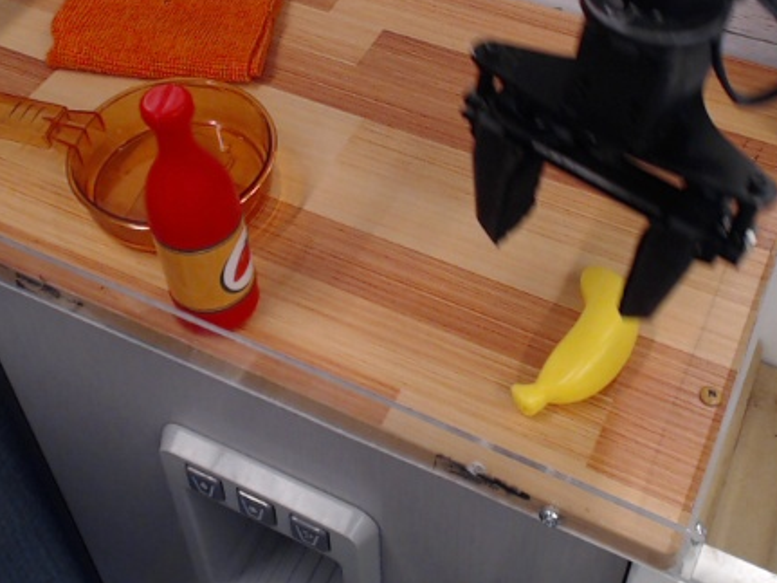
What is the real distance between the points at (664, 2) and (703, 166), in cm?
5.7
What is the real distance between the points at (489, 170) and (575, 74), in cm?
5.3
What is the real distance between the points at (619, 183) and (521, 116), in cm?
3.8
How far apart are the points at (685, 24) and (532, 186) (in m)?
0.109
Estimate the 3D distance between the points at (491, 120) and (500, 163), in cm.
1.5
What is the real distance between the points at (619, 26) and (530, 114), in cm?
7.1
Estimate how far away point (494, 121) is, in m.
0.353
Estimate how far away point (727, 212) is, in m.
0.335
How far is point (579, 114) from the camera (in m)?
0.332
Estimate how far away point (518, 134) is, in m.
0.354
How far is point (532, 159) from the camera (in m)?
0.377
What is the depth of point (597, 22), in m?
0.301
